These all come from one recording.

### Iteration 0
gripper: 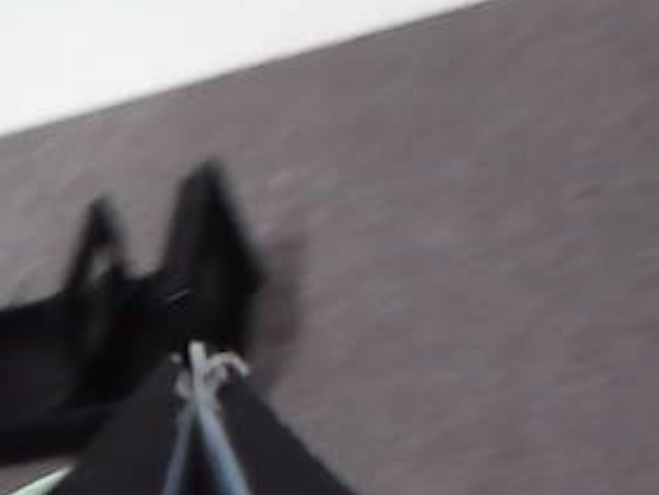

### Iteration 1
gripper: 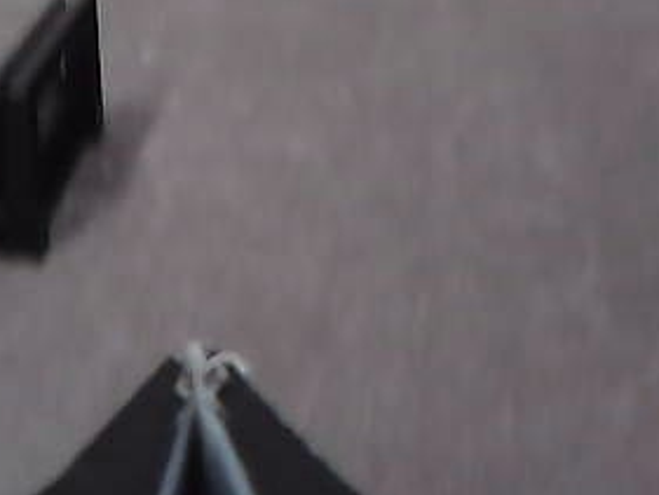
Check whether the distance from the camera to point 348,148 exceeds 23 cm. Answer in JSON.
{"result": true}
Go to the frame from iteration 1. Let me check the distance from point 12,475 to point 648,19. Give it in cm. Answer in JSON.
{"result_cm": 50.7}
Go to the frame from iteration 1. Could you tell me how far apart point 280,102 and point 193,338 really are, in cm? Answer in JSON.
{"result_cm": 20.5}
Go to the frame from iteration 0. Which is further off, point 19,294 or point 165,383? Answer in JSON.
{"result": "point 19,294"}
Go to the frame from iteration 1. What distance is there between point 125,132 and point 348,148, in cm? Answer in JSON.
{"result_cm": 11.0}
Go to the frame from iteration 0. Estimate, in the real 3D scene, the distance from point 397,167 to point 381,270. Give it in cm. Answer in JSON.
{"result_cm": 9.9}
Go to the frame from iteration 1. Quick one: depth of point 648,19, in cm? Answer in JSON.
{"result_cm": 67.4}
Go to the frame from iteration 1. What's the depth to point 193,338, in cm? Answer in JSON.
{"result_cm": 37.8}
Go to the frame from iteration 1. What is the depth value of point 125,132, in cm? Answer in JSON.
{"result_cm": 51.2}
